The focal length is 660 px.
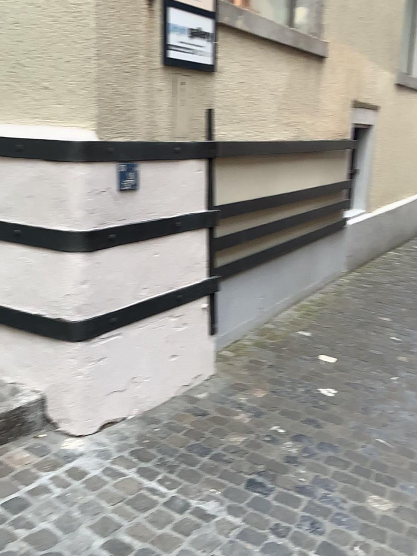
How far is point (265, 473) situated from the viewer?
104 inches

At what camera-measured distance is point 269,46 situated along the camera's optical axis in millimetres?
4197

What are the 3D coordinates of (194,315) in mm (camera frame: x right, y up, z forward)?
(-71, -191, 3356)

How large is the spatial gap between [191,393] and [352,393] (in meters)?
0.90

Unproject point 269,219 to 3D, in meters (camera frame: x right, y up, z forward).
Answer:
(0.42, 0.41, 4.58)

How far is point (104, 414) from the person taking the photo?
281 centimetres

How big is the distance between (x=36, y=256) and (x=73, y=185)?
0.34 m

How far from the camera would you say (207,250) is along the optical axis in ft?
11.1

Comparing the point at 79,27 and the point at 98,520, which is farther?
the point at 79,27

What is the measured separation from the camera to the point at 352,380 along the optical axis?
12.3ft

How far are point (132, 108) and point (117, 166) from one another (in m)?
0.28

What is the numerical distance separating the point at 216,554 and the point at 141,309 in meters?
1.15

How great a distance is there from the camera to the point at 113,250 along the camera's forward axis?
274cm

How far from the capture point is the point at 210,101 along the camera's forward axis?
3401 mm

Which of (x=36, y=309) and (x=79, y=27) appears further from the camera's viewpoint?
(x=36, y=309)

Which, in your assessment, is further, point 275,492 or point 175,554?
point 275,492

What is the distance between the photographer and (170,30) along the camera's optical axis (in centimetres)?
289

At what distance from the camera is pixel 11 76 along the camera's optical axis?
109 inches

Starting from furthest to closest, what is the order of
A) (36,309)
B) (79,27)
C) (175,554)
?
(36,309)
(79,27)
(175,554)

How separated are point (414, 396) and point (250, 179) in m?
1.63

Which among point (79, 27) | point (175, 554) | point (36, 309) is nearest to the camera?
point (175, 554)

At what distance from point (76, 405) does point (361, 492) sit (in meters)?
1.18

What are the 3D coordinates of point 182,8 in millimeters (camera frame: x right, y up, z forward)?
(-119, 1225, 2952)
